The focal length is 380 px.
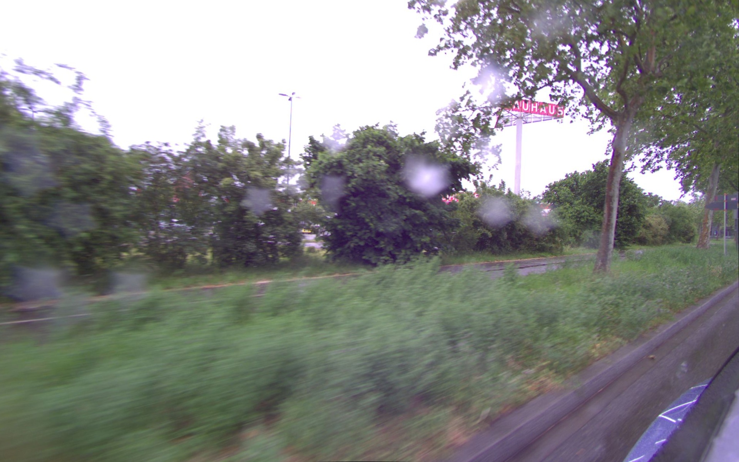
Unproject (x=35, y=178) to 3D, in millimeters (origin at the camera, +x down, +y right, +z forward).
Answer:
(-768, -5481, 6370)

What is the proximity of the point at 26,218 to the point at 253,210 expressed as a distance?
5.33 meters

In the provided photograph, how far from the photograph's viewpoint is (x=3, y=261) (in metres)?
5.86

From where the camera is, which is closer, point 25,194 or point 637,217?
point 25,194

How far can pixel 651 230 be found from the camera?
35078mm

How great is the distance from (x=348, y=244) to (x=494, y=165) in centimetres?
570

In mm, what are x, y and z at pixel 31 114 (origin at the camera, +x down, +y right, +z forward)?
(-2009, -6198, 7107)

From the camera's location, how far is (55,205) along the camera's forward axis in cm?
656

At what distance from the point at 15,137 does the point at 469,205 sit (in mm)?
17845

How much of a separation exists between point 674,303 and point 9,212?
442 inches

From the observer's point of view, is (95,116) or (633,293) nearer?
(633,293)

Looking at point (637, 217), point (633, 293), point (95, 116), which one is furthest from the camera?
point (637, 217)

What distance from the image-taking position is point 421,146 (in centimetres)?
1374

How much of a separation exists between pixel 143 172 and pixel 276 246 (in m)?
4.36

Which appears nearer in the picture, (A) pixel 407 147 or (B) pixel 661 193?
(A) pixel 407 147

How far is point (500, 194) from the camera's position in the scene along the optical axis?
19282 millimetres

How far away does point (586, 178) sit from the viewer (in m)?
30.3

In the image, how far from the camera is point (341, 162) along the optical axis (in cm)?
1214

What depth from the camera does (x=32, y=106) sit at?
698 cm

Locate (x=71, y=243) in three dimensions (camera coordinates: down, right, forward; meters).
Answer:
(0.29, -5.13, 6.67)

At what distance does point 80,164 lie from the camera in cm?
696

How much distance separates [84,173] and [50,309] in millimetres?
2329

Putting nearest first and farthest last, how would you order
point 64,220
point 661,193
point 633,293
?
point 633,293
point 64,220
point 661,193
